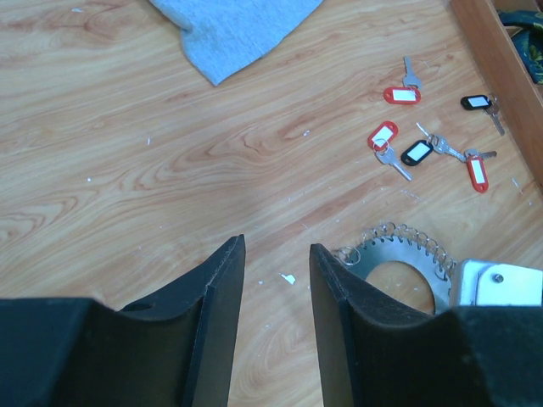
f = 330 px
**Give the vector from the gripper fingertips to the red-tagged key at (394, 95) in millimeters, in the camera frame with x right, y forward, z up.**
(147, 259, 156)

